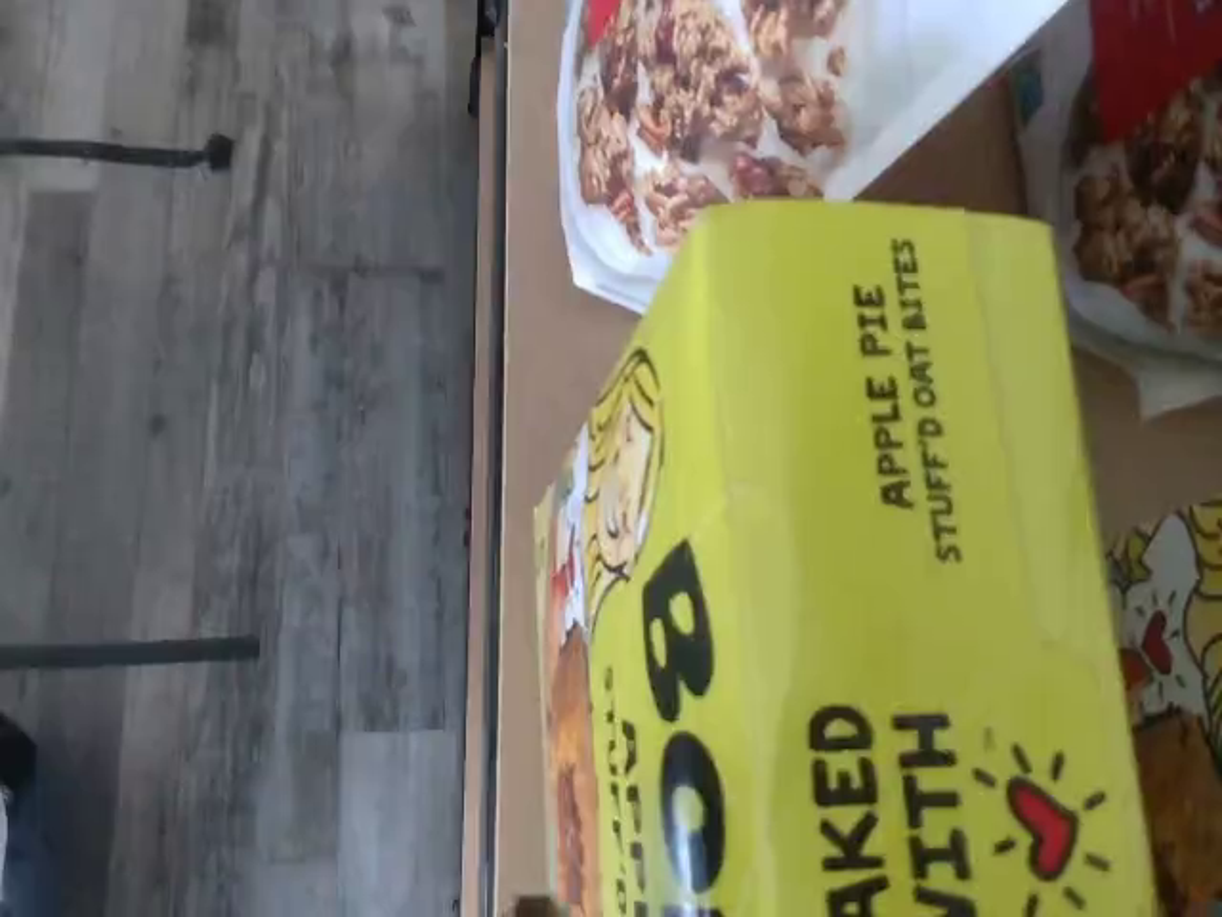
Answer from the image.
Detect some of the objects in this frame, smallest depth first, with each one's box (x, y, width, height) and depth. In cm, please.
white granola bag: [558, 0, 507, 311], 23.8 cm
white granola bag: [1010, 0, 212, 407], 28.5 cm

